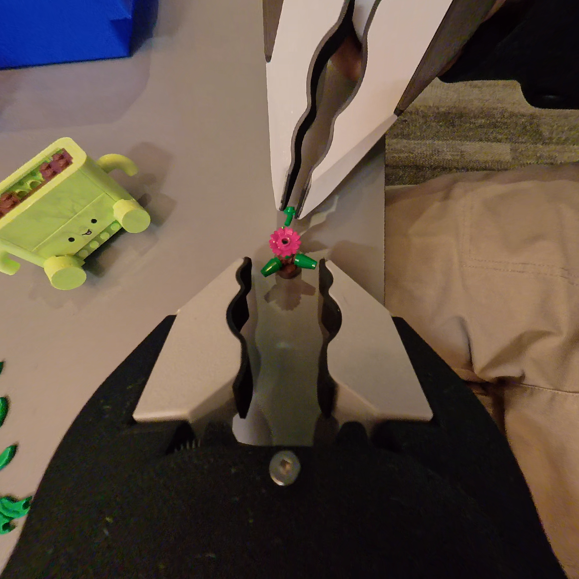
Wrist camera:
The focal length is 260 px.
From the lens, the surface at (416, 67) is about 10.5 centimeters away.
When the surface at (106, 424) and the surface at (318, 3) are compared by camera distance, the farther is the surface at (318, 3).
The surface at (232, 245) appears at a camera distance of 16.5 centimeters.
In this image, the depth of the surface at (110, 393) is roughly 6.8 centimeters.
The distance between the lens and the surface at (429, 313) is 21.7 centimeters.
